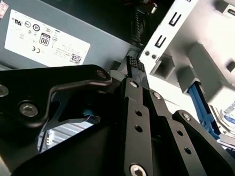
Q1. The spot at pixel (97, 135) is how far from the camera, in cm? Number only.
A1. 8.3

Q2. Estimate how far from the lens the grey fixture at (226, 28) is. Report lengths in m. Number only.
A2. 0.339

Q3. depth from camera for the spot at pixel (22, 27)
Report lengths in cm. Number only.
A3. 19.7

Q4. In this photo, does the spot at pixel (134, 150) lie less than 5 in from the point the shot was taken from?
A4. Yes.

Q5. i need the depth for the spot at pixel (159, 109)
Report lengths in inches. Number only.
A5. 4.6

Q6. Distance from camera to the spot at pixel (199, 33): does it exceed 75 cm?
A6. No.

